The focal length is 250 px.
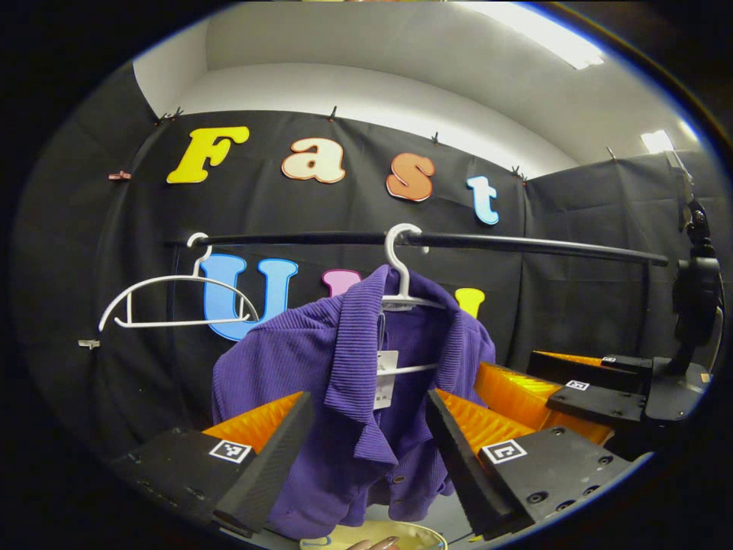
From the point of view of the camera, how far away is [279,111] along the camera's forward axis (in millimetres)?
835

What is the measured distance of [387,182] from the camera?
2.917ft

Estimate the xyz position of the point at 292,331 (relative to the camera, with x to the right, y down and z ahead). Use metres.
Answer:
(-0.072, 0.062, 0.220)

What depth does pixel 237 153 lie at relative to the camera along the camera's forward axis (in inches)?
29.95

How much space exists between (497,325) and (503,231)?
1.575ft

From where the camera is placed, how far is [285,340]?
21.9 centimetres

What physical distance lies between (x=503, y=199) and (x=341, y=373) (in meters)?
1.178

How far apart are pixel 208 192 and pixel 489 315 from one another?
123.3 cm

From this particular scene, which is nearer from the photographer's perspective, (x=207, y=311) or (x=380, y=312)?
(x=380, y=312)

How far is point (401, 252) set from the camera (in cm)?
84.8

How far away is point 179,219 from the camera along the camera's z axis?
26.75 inches

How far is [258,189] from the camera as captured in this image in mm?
770

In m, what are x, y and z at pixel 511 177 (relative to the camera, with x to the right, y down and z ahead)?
(0.778, -0.603, 1.046)

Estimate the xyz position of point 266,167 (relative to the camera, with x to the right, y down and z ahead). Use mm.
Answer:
(-379, -463, 787)

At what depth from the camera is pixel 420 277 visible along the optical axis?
0.276 metres

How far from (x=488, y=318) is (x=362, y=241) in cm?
82.3

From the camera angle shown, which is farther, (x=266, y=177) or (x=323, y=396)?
(x=266, y=177)

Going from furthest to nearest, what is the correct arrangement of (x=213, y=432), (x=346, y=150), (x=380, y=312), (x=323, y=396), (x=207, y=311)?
(x=346, y=150) → (x=207, y=311) → (x=380, y=312) → (x=323, y=396) → (x=213, y=432)

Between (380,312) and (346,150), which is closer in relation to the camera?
(380,312)

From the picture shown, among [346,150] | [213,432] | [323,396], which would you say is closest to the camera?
[213,432]

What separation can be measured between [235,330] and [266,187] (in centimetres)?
57.1

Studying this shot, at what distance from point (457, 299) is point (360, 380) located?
75.8 cm

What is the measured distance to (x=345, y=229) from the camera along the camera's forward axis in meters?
0.829
